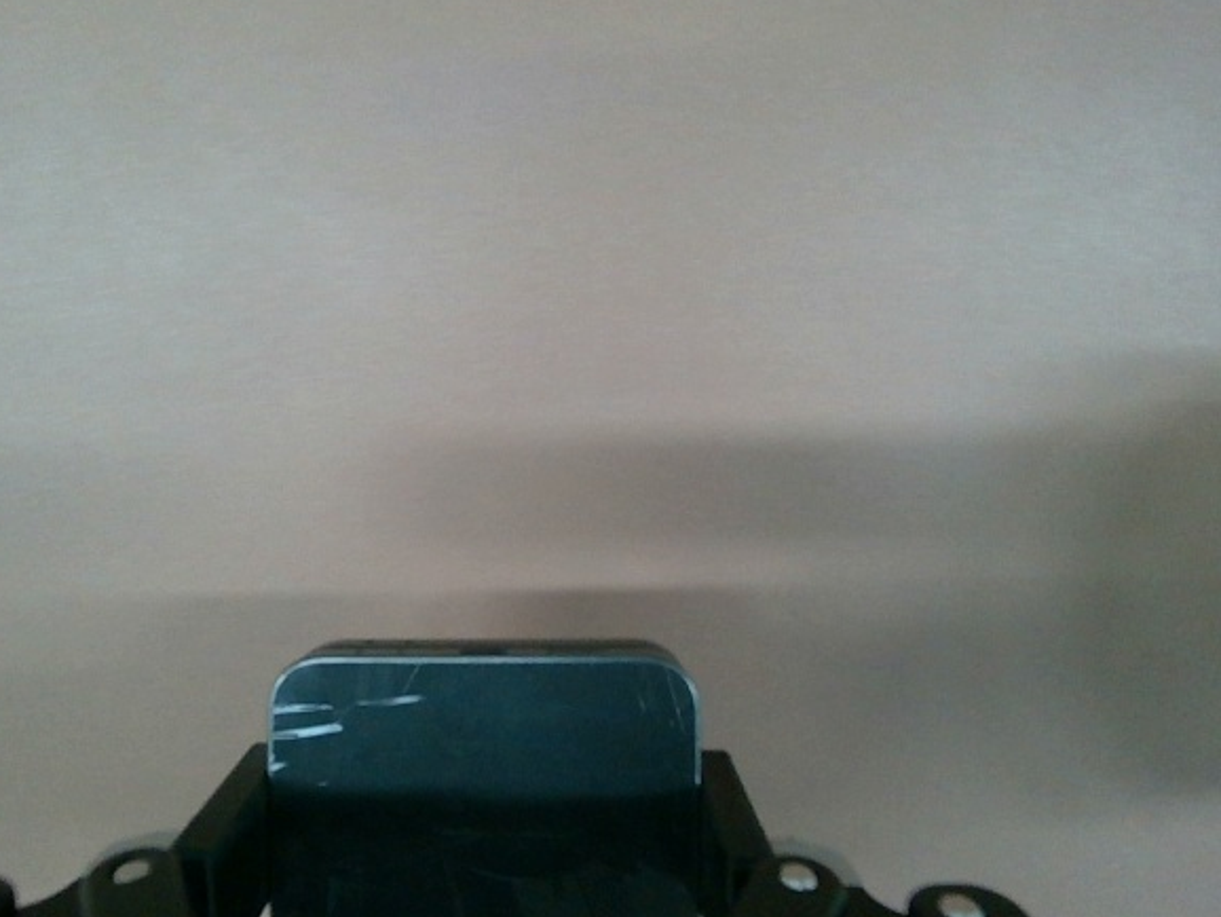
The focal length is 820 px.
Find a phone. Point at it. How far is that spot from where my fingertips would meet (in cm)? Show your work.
Where the fingertips would meet: pixel (496, 780), depth ~ 16.4 cm
Phone: pixel (486, 801), depth ~ 13.3 cm
Ahead = object depth - fingertip depth = 13.3 - 16.4 = -3.1 cm
Right of the fingertips ~ 0.0 cm
Down from the fingertips ~ -0.8 cm
Straight-line distance = sqrt(ahead**2 + right**2 + down**2) = sqrt((-3.1)**2 + 0.0**2 + (-0.8)**2) = 3.2 cm
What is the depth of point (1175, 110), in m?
0.223
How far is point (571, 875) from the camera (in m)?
0.134
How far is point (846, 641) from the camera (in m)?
0.242
